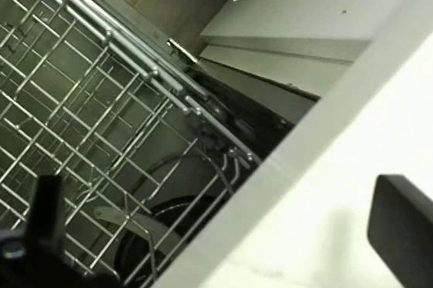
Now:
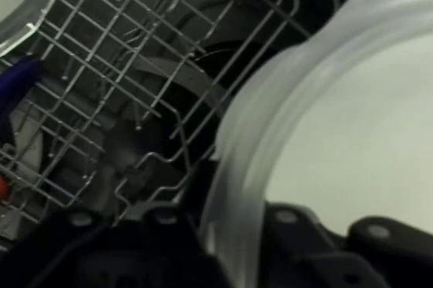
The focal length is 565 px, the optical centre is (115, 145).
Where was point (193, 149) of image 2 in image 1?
out of view
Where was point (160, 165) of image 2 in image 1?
out of view
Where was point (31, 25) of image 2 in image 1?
out of view
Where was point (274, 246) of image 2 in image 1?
on the gripper
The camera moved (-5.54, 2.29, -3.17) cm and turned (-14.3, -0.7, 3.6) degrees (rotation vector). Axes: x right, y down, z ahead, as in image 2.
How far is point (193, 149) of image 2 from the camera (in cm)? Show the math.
Match in image 1: out of view, so can't triangulate
Depth by eye: about 60.8 cm
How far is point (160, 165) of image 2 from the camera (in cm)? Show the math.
Match in image 1: out of view, so can't triangulate
Depth by eye: about 57.1 cm
